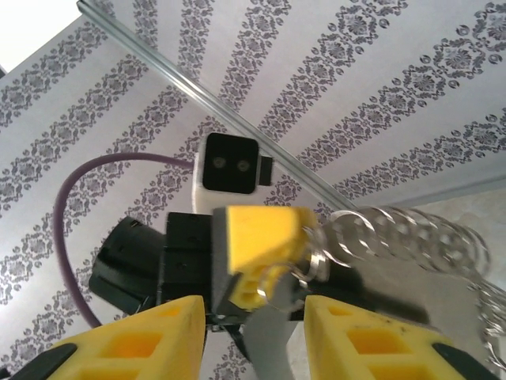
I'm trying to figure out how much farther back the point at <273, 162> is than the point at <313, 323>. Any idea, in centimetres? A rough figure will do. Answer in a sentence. The difference in camera distance, the point at <273, 162> minus the point at <313, 323>, is 16 centimeters.
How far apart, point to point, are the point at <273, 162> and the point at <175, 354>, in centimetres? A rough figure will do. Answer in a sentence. The point at <273, 162> and the point at <175, 354> are 19 centimeters apart.
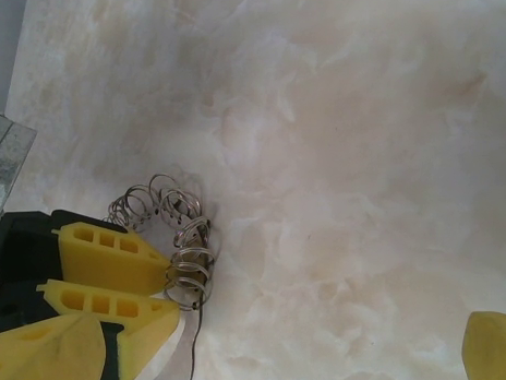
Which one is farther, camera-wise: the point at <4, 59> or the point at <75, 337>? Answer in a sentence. Looking at the point at <4, 59> and the point at <75, 337>, the one further back is the point at <4, 59>.
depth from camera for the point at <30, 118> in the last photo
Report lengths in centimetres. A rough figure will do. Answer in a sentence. The point at <30, 118> in the last photo lies at roughly 57 centimeters from the camera.
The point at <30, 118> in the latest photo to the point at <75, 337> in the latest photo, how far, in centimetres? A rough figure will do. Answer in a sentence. Going straight from the point at <30, 118> in the latest photo to the point at <75, 337> in the latest photo covers 55 centimeters.
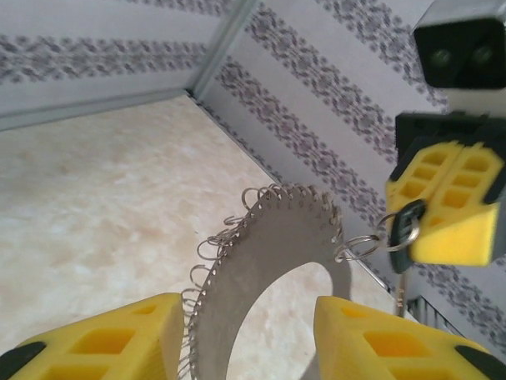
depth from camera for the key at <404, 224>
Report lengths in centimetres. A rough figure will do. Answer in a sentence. Judging by eye, the key at <404, 224> is 15 centimeters from the camera.
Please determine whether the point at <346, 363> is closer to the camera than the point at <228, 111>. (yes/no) Yes
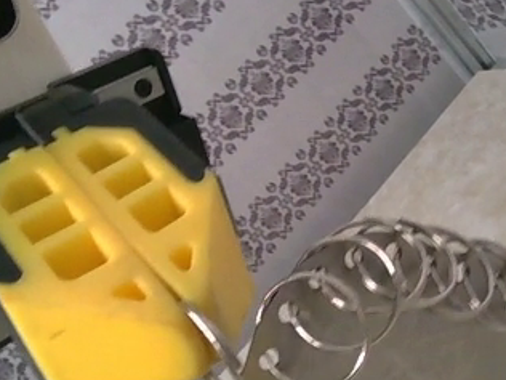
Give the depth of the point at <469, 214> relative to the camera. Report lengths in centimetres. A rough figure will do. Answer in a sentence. From the lens, the point at <469, 214> is about 64 centimeters away.
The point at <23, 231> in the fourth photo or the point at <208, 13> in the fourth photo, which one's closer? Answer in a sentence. Comparing how far the point at <208, 13> in the fourth photo and the point at <23, 231> in the fourth photo are from the camera, the nearer is the point at <23, 231> in the fourth photo.
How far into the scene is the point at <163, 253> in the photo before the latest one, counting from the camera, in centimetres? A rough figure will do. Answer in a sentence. The distance between the lens and the point at <163, 253> in the photo before the latest one is 44 centimeters.
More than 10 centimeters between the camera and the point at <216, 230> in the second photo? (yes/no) Yes
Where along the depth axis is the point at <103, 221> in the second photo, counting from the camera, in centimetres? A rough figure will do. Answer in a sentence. The range from the camera to the point at <103, 221> in the second photo is 24 centimeters.
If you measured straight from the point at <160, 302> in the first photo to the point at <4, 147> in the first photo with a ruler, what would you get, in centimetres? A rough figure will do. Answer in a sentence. distance from the point at <160, 302> in the first photo to the point at <4, 147> in the first photo is roughly 76 centimeters
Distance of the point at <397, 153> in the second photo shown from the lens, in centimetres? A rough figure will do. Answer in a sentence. The point at <397, 153> in the second photo shown appears at a camera distance of 15 centimeters.
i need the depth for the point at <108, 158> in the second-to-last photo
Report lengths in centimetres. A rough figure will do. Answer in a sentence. Measured from the camera, the point at <108, 158> in the second-to-last photo is 49 centimeters away.
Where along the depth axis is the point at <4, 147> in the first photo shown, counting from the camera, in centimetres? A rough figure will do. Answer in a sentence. The depth of the point at <4, 147> in the first photo shown is 71 centimeters.
